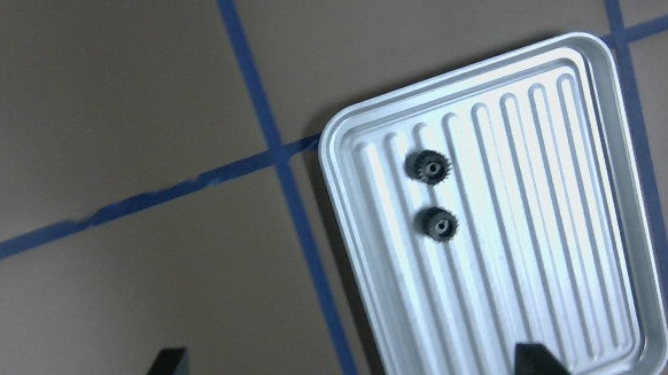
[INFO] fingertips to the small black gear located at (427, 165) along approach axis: 17 centimeters
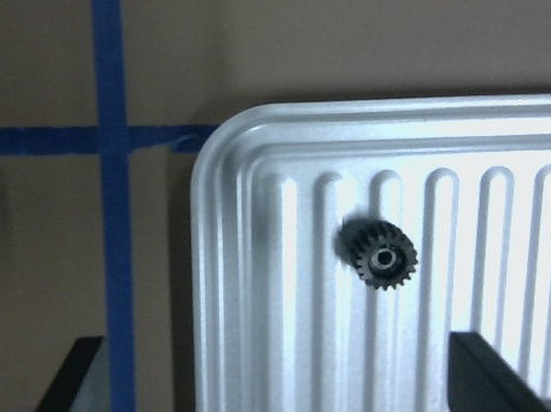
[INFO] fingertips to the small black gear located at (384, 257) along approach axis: 4 centimeters
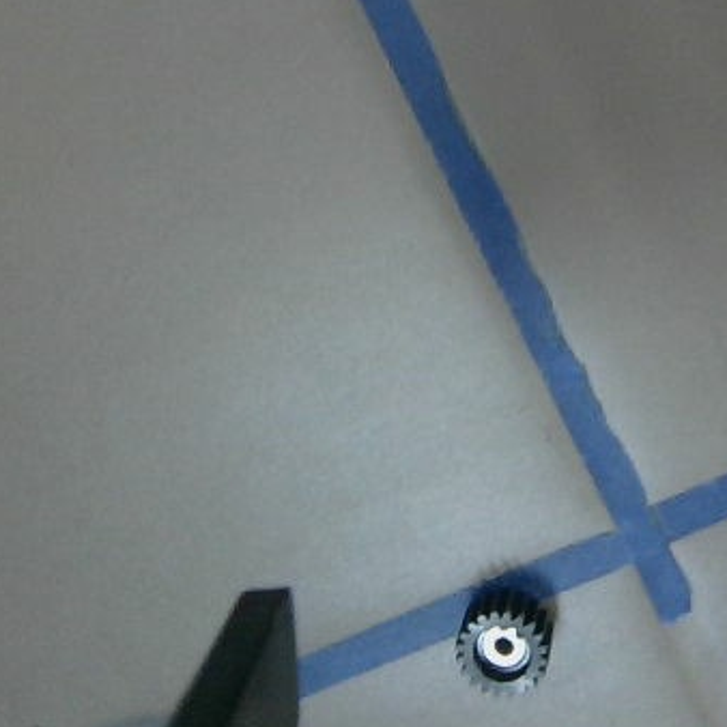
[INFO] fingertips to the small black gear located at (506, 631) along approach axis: 7 centimeters
